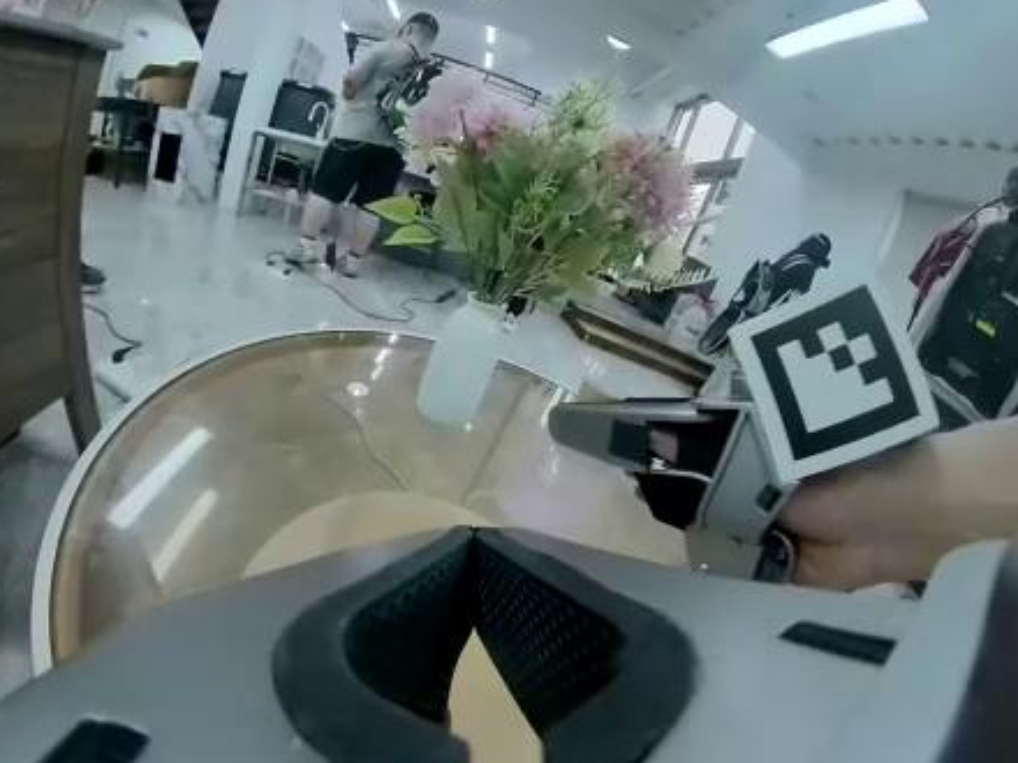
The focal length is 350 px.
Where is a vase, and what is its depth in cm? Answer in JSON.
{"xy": [463, 357], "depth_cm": 30.1}
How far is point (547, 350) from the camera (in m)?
2.181
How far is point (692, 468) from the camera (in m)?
0.149
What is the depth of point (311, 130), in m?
2.570
